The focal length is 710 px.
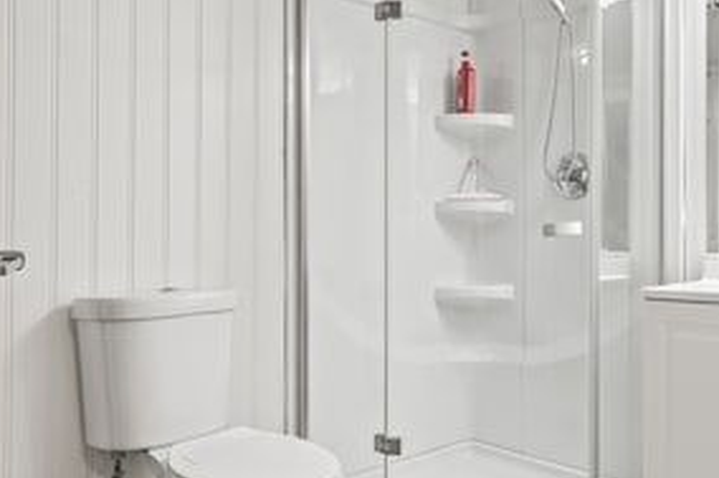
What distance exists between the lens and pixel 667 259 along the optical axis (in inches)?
93.0

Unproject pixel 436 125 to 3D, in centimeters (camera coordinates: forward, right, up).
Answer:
(259, 30, 42)

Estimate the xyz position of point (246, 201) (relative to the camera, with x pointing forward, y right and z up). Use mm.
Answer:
(2409, -366, 126)

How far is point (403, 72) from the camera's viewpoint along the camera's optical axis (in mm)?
2529

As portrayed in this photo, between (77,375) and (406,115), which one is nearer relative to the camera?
(77,375)

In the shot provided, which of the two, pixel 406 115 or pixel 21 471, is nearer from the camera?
pixel 21 471

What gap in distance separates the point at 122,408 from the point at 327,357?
754 millimetres

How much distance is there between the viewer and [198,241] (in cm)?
230

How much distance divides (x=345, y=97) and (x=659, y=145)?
1.11 m

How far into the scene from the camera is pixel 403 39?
251 cm

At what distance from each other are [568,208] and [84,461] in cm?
168

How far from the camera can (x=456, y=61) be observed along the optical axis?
2.61 meters

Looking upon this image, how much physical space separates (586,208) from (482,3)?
0.90 meters

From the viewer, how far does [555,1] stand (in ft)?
7.74

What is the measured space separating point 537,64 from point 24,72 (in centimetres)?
160

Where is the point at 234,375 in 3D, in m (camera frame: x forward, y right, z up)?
(2.34, -0.40, -0.45)

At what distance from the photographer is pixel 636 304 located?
232cm

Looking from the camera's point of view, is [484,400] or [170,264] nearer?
[170,264]

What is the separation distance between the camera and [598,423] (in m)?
2.22

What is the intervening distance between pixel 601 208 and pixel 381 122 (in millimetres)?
817

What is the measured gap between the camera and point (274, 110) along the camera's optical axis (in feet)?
8.12
